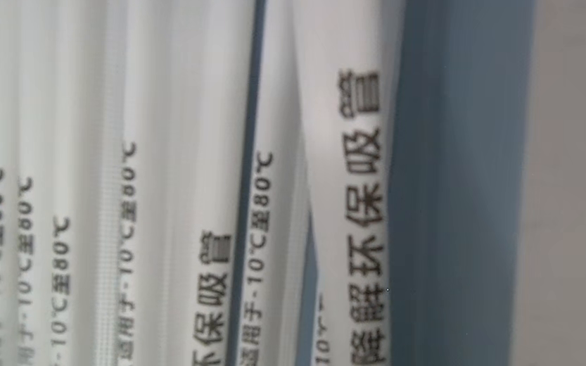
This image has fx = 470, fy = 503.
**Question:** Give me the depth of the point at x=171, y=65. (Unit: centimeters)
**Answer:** 9.5 centimeters

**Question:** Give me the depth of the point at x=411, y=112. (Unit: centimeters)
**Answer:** 9.4 centimeters

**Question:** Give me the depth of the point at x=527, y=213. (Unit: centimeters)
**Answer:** 9.0 centimeters

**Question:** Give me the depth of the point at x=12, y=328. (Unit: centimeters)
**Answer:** 10.2 centimeters

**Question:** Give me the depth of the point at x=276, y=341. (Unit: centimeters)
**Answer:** 9.6 centimeters

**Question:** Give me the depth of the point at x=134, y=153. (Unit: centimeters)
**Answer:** 9.7 centimeters

